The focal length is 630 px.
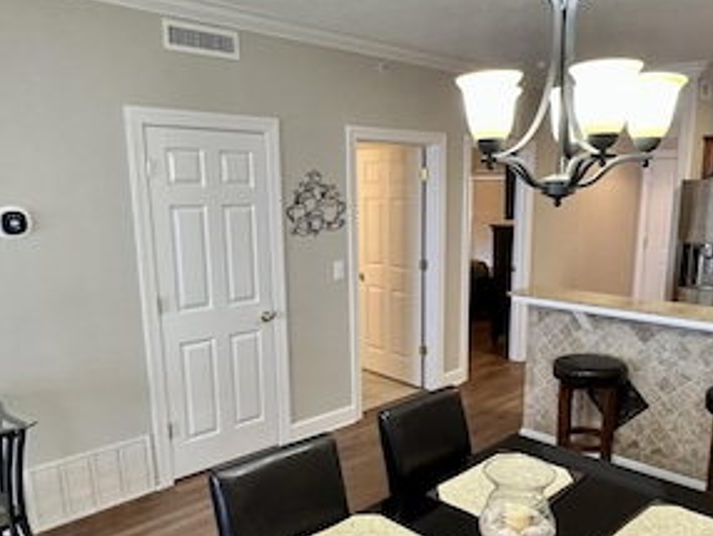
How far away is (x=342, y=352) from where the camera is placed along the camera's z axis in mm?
4331

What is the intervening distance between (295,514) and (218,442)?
2.15m

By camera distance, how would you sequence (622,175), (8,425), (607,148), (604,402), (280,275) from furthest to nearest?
(622,175) → (280,275) → (604,402) → (8,425) → (607,148)

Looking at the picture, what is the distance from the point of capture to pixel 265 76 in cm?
376

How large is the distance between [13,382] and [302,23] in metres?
2.42

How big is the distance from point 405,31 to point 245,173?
4.22 feet

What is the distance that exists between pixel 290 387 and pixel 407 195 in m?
1.77

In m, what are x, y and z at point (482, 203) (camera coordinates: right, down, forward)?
(1.58, -0.74, 7.76)

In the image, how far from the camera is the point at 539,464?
1.90m

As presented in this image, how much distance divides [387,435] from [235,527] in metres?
0.58

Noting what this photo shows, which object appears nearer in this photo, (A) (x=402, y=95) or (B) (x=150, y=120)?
(B) (x=150, y=120)

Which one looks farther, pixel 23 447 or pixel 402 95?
pixel 402 95

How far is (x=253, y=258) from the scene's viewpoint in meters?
3.79

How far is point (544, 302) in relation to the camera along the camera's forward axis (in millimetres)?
3633

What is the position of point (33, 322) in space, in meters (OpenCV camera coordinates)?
(-1.48, 0.28, 3.05)

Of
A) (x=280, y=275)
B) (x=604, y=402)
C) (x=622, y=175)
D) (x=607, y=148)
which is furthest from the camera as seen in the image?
(x=622, y=175)

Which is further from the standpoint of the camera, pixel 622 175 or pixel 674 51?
pixel 622 175

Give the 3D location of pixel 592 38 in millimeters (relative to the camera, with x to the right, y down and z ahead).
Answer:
(1502, -1408, 4057)

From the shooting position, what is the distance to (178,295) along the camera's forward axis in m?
3.52

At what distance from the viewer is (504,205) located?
723 cm

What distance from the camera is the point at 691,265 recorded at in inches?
200

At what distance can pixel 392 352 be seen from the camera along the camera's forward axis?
5338mm

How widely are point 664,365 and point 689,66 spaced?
280cm
